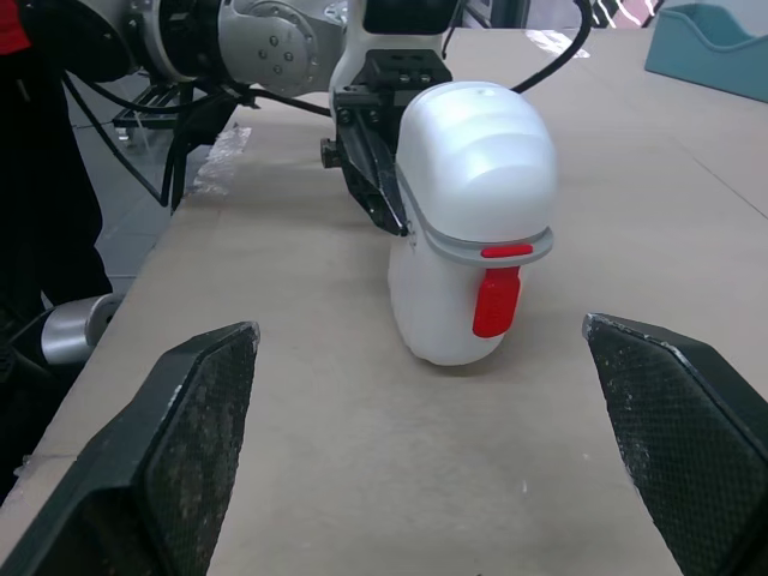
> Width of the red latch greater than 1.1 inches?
No.
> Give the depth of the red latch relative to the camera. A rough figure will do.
About 6 inches.
